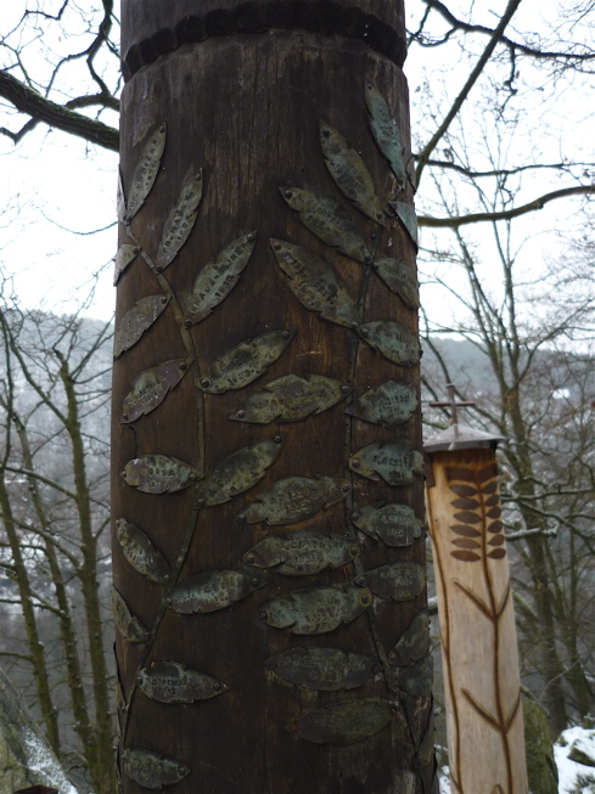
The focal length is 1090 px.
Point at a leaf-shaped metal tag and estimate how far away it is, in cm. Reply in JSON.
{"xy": [291, 399], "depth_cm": 113.8}
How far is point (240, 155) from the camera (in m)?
1.19
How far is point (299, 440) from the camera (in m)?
1.13
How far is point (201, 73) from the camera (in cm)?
121.8
